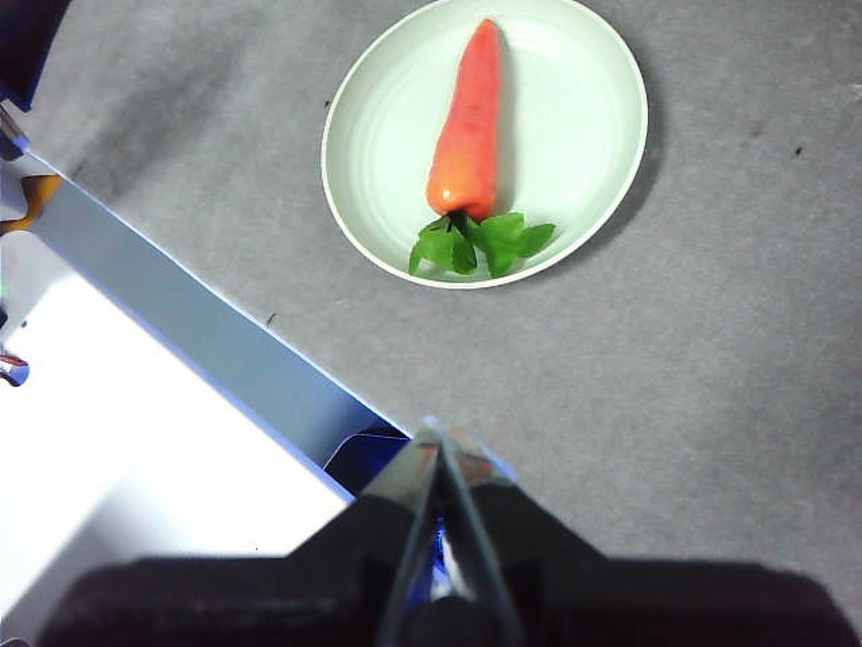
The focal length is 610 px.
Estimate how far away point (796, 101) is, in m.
0.345
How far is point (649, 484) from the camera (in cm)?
31.7
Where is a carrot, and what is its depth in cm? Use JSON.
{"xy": [462, 178], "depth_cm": 34.8}
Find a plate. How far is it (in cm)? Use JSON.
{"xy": [573, 95], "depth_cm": 38.0}
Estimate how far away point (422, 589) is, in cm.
10.4
